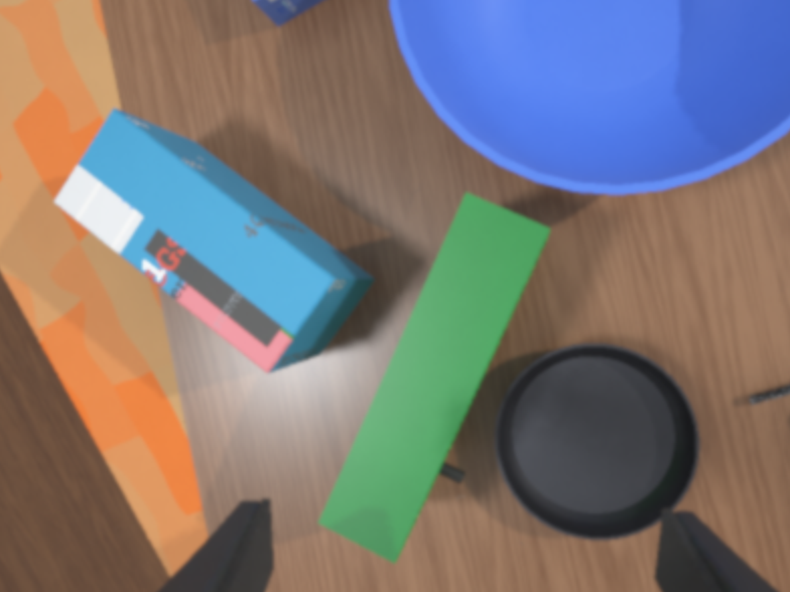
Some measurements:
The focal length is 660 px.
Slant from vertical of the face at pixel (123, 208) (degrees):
90
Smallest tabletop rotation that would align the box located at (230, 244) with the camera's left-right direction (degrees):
37
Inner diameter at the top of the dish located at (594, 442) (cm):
7
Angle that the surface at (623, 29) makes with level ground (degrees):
0
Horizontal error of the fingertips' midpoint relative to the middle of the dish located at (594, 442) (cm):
4
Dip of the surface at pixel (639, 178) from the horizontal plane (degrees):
64
